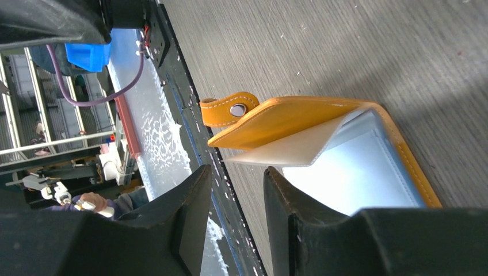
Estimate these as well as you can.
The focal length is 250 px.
Query: Along the line the hand is pointing, how far ahead of the fingertips does the light blue card located at (x=357, y=173) lie in millimeters?
Result: About 10 mm along the axis.
Query: The light blue card located at (x=357, y=173) sideways from the fingers: how far in millimeters?
Result: That's 83 mm to the right.
